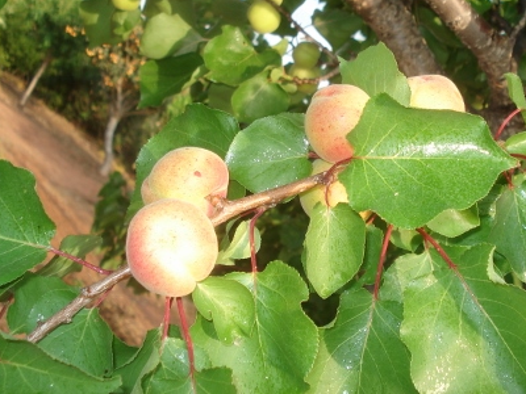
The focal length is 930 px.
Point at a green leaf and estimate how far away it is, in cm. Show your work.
Location: (420, 162)
Edge pixels: (339, 175), (514, 160)
Size in the image = √((514 - 339)² + (175 - 160)²) = 176 px
Real size ≈ 7.1 cm
Depth = focal length × real size / size in the image = 930 × 7.1 / 176 = 37.5 cm
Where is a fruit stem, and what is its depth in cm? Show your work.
Location: (382, 262)
Edge pixels: (374, 300), (389, 225)
Size in the image = √((389 - 374)² + (300 - 225)²) = 76 px
Real size ≈ 3.5 cm
Depth = focal length × real size / size in the image = 930 × 3.5 / 76 = 42.8 cm
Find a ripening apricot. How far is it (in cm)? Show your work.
Location: (171, 247)
Edge pixels: (170, 296), (171, 200)
Size in the image = √((171 - 170)² + (296 - 200)²) = 96 px
Real size ≈ 4.0 cm
Depth = focal length × real size / size in the image = 930 × 4.0 / 96 = 38.8 cm
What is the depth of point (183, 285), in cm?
39.0
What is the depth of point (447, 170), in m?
0.376
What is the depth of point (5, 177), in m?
0.428
